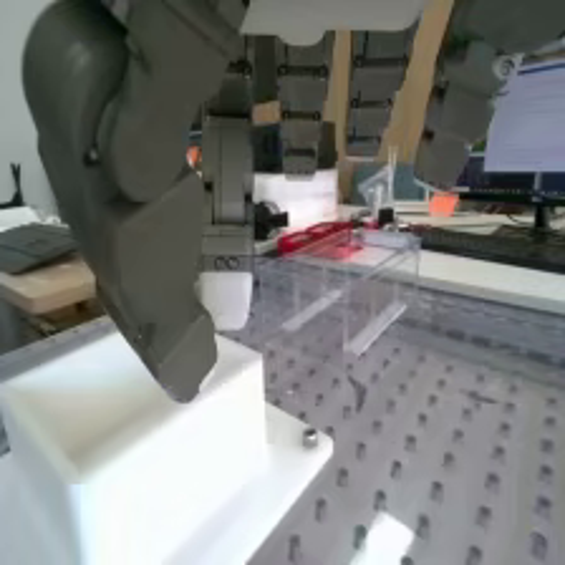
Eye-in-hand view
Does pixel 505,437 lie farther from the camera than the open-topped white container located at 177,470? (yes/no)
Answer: yes
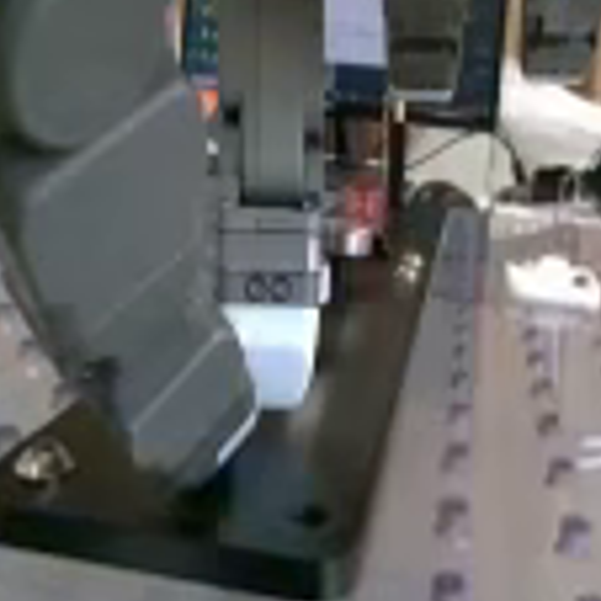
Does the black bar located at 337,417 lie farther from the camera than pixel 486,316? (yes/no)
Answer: no
